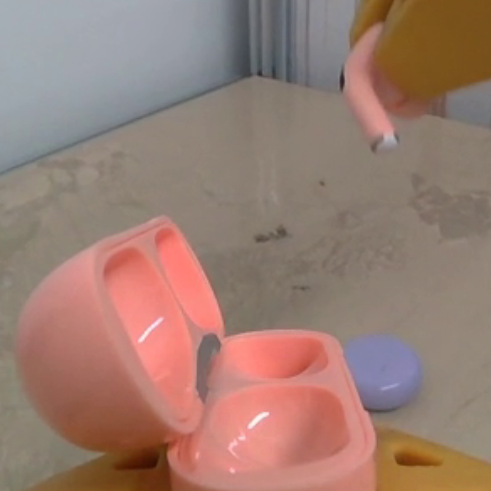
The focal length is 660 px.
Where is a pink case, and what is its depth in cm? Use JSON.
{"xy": [269, 458], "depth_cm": 6.6}
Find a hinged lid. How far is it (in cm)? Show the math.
Position in the image: (113, 325)
Edge pixels: (82, 252), (160, 443)
Size in pixels = √((160 − 82)² + (443 − 252)²) = 206 px
True size ≈ 2.0 cm
Distance from the camera = focal length × true size ÷ size in pixels = 660 × 2.0 ÷ 206 = 6.4 cm
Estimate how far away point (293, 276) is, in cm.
46.9
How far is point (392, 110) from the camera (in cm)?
14.8
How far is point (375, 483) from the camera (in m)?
0.065
